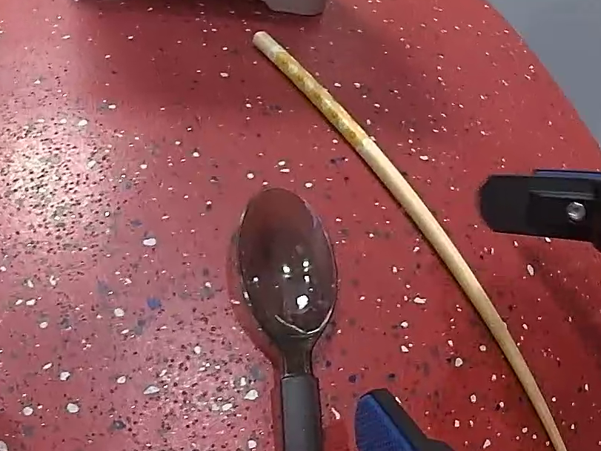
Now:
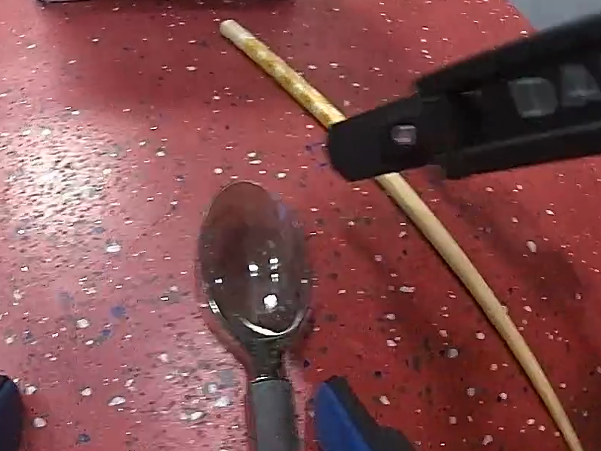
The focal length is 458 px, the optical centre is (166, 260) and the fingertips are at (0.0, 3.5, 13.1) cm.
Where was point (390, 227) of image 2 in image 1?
[405, 242]
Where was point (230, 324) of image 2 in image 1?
[262, 321]
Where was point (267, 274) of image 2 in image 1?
[299, 276]
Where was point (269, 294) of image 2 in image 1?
[301, 294]
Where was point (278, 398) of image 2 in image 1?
[306, 394]
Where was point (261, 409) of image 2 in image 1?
[290, 404]
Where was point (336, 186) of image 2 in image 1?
[358, 199]
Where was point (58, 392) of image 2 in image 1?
[93, 378]
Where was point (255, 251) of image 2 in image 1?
[286, 254]
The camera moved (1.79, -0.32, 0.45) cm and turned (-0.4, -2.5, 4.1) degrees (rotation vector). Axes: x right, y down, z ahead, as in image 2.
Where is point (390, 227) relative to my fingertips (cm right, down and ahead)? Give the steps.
In image 1: (405, 242)
Lens distortion: too large to triangulate
Depth by eye ≈ 15.2 cm
Right of the camera ≈ 8.1 cm
Down from the camera ≈ -1.2 cm
Offset = (right, down, depth) - fingertips = (8.1, -1.2, 15.2) - (0.0, 3.5, 13.1) = (8.1, -4.7, 2.1) cm
Would the fingertips close on that exact spot? no
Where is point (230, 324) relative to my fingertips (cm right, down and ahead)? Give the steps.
In image 1: (262, 321)
Lens distortion: small
Without the rotation = (262, 321) rotated by (0.4, 2.5, -4.1) degrees = (287, 311)
Parallax in x = 287 - 230 = 57 px
Pixels from centre = 287 - 166 = 121 px
Depth = (focal length × move right - pixels from centre × move ahead) / parallax = (458 × 1.79 - 121 × 0.45) / 57 = (819.82 - 54.45) / 57 = 765.37 / 57 = 13.4 cm
Right of the camera = (x - centre x) × depth / focal length = (230 - 166) × 13.4 / 458 = 1.9 cm
Down from the camera = (y - centre y) × depth / focal length = (324 - 260) × 13.4 / 458 = 1.9 cm
Offset = (right, down, depth) - fingertips = (1.9, 1.9, 13.4) - (0.0, 3.5, 13.1) = (1.9, -1.6, 0.3) cm
Would the fingertips close on that exact spot? maybe
